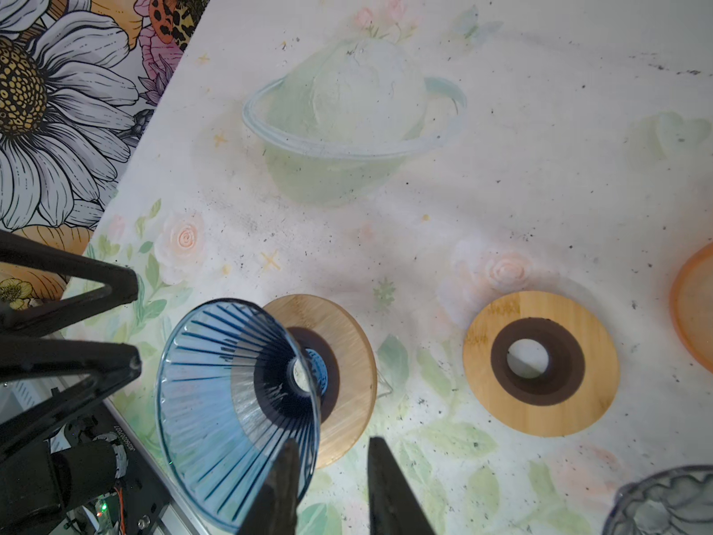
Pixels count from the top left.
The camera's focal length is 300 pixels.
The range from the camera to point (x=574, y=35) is 11.8 inches.
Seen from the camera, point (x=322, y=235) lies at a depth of 13.1 inches.
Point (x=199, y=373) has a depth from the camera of 6.1 inches.
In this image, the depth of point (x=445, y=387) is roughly 10.6 inches.
